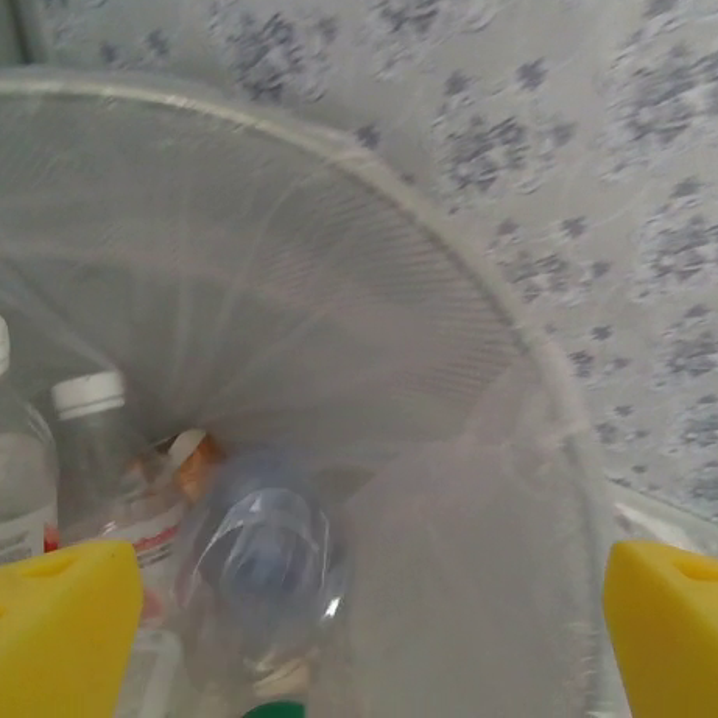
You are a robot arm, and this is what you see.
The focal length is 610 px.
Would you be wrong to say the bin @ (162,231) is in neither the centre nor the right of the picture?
No
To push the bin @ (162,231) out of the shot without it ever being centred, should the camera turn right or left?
Right
